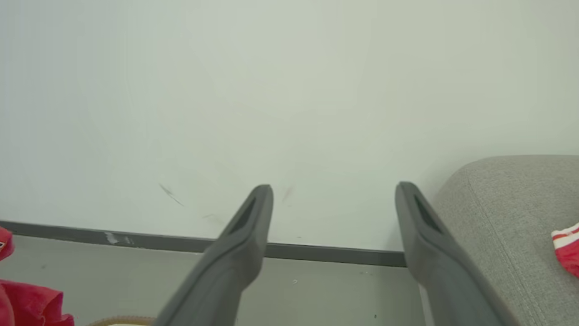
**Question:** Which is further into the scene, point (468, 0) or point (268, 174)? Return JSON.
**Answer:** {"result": "point (268, 174)"}

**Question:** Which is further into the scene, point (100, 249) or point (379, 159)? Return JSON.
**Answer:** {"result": "point (100, 249)"}

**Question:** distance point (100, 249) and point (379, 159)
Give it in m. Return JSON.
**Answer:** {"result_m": 0.695}

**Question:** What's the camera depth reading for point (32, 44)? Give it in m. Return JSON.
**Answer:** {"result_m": 0.545}

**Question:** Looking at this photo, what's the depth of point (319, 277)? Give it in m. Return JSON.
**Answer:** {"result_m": 0.653}

